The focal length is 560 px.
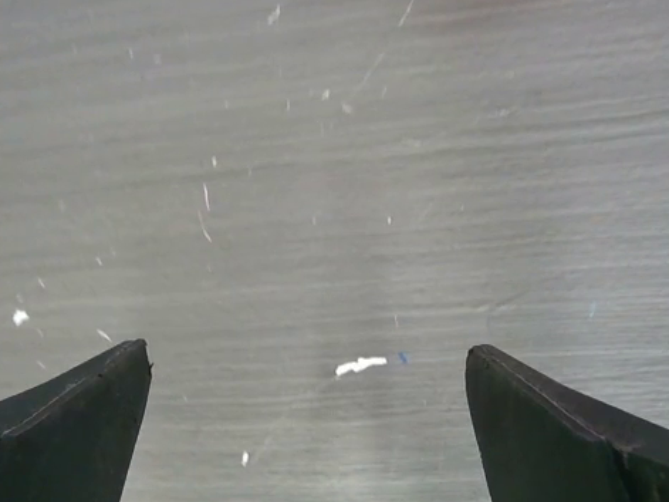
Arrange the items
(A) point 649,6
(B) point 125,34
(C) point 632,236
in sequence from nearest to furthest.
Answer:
(C) point 632,236 → (A) point 649,6 → (B) point 125,34

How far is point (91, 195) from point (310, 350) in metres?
0.188

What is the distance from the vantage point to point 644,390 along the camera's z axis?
1.045 feet

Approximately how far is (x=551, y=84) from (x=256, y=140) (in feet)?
0.630

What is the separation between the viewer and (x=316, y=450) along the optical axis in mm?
331

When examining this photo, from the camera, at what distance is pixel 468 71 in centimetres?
37.0

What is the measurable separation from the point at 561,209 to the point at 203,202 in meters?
0.227

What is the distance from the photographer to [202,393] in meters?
0.346

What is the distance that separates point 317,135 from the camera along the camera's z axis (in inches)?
14.67

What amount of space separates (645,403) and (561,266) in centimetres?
9.0

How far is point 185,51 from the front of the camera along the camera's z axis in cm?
39.7

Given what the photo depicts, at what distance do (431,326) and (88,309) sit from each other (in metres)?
0.226

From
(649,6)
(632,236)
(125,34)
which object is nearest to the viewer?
(632,236)

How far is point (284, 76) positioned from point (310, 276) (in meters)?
0.139

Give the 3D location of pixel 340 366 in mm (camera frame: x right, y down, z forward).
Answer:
(3, 71, 340)

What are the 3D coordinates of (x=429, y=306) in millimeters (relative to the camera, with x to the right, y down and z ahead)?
(58, 34, 342)

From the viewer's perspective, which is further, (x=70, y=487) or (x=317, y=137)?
(x=317, y=137)

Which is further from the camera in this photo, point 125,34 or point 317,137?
point 125,34

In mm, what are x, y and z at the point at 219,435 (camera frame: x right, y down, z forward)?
(-72, 115, 340)

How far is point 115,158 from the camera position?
0.387 metres

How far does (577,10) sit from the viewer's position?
0.370m

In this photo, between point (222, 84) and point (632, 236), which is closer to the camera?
point (632, 236)

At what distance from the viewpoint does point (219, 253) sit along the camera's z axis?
0.364 metres
